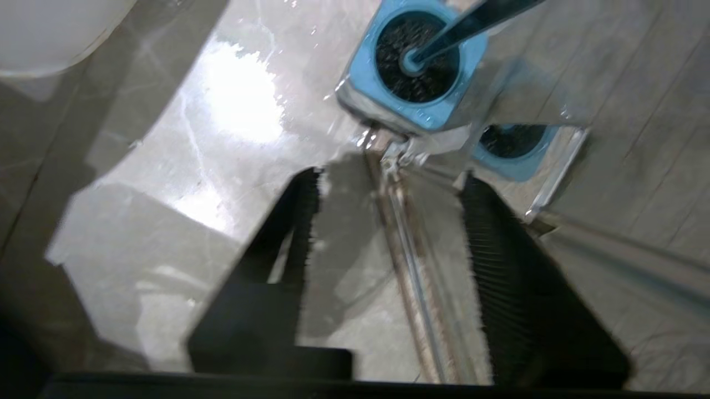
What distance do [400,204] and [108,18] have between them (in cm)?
40.9

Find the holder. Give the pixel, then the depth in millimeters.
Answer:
[360,72], 303 millimeters

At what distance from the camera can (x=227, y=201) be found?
477mm

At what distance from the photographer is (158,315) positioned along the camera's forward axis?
0.472 m

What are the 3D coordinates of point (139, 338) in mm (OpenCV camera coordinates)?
(-293, 188, 473)

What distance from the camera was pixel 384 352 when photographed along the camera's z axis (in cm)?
56.7

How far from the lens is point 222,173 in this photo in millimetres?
466

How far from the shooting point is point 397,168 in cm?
44.2

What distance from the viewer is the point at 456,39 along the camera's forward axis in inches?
8.90

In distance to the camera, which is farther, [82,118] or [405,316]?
[405,316]

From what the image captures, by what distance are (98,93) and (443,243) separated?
1.572 ft

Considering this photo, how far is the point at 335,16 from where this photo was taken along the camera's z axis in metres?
0.451

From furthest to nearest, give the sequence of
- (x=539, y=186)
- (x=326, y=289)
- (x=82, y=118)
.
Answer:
(x=326, y=289) → (x=82, y=118) → (x=539, y=186)

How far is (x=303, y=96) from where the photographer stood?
18.29 inches

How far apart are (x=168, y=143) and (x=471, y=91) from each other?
364mm

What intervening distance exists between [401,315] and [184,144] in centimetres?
39.7

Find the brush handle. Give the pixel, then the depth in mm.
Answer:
(477, 20), 192 mm

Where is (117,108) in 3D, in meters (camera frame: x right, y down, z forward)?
(-0.291, -0.110, 0.429)
